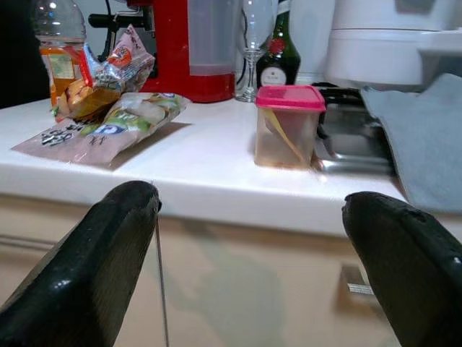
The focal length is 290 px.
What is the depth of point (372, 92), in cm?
43.7
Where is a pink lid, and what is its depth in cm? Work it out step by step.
Location: (290, 97)
Edge pixels: (257, 94), (323, 99)
Size in pixels = √((323 - 257)² + (99 - 94)²) = 66 px
Actual size ≈ 6.2 cm
Depth = focal length × actual size / size in pixels = 290 × 6.2 / 66 = 27.2 cm
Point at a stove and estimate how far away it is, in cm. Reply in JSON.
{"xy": [354, 148], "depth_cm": 29.8}
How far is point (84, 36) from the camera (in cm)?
37.4
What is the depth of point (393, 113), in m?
0.32
